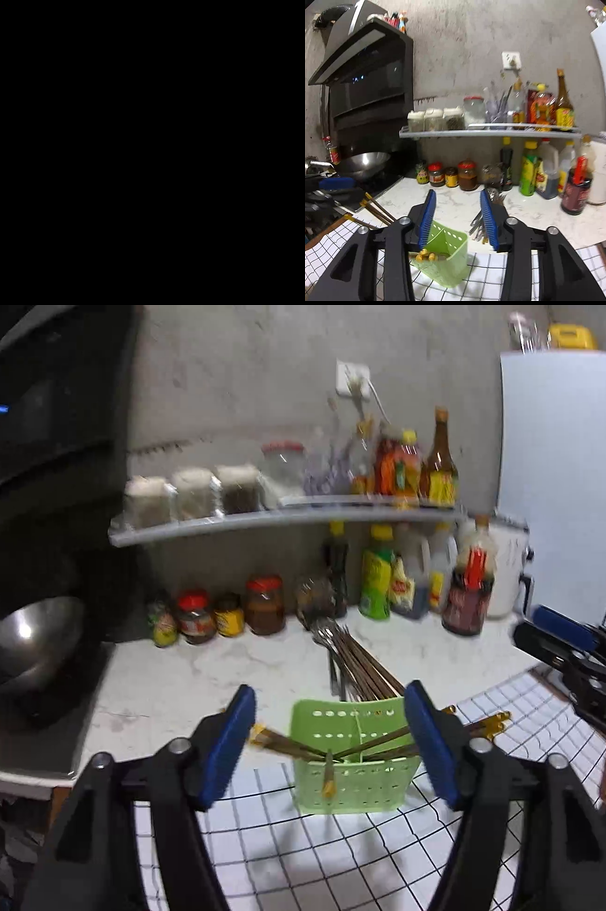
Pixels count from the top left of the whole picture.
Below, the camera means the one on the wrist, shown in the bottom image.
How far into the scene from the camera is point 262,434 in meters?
0.546

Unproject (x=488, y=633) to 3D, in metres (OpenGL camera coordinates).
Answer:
(0.489, -0.063, -0.648)

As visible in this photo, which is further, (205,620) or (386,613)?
(386,613)

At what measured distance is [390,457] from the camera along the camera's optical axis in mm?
574

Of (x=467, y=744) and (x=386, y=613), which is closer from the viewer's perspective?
(x=467, y=744)

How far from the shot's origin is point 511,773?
5.7 cm

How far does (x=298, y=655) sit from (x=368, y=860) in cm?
42.7

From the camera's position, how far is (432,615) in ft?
2.434

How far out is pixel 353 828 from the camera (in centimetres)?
26.2

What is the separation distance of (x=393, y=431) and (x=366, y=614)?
0.470m

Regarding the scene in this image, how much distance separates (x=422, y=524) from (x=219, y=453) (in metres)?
0.527

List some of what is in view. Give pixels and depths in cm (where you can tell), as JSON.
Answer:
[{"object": "wok", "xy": [22, 641]}, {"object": "white fridge", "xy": [571, 482]}, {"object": "shelf", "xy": [282, 520], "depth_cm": 51.3}, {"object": "white-and-black checked cloth", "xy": [329, 854], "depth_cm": 23.1}, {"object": "green perforated utensil holder", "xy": [353, 763]}]

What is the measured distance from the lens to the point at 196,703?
47.2cm

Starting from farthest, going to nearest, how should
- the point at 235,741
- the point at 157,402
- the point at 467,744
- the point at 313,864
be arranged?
the point at 157,402, the point at 313,864, the point at 235,741, the point at 467,744

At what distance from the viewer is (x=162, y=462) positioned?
1.675 feet

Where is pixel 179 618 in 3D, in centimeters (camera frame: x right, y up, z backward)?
(-28.3, -2.1, -61.5)

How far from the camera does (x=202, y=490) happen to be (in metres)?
0.486

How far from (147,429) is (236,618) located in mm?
487
